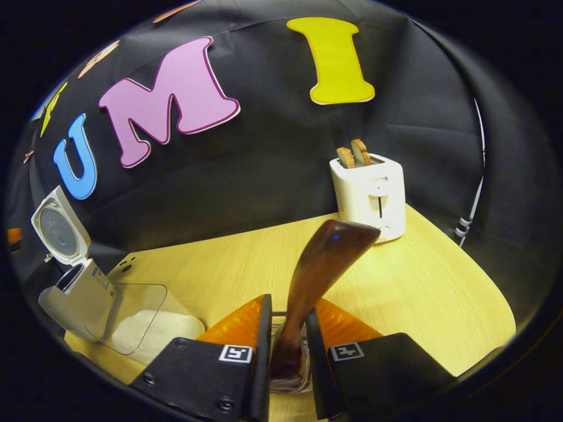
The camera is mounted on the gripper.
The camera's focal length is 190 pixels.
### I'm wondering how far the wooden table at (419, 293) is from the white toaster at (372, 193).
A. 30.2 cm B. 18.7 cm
B

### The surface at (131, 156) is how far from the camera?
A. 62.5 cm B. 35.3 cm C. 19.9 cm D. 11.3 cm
B

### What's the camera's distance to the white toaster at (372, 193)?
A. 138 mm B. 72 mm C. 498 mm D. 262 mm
D

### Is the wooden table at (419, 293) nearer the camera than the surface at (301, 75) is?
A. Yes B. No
A

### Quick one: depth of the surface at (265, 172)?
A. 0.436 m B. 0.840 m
A

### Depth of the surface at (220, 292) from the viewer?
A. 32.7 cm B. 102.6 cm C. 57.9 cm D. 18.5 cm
A

